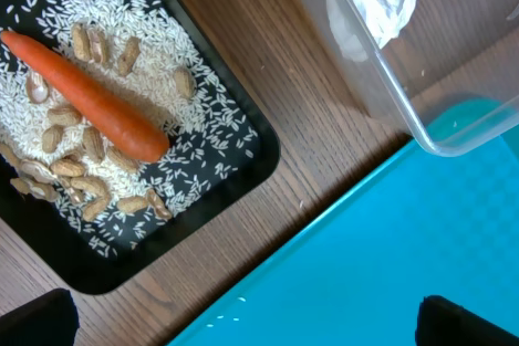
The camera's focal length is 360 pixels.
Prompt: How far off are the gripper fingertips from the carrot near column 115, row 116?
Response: About 19.2 cm.

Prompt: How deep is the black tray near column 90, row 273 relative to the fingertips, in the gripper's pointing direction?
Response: About 15.1 cm.

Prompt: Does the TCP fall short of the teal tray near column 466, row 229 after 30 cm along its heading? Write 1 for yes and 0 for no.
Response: 0

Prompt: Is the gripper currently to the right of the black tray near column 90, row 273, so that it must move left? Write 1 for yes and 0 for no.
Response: 1

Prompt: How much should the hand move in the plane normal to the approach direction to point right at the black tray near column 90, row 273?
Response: 12.4 cm left / 11.7 cm down.

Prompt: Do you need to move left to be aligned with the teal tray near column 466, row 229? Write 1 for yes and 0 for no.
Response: 0

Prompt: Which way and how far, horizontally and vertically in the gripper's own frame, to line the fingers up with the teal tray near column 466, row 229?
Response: 19.0 cm right / 10.1 cm down.

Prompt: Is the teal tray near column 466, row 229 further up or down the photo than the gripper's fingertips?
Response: Up.

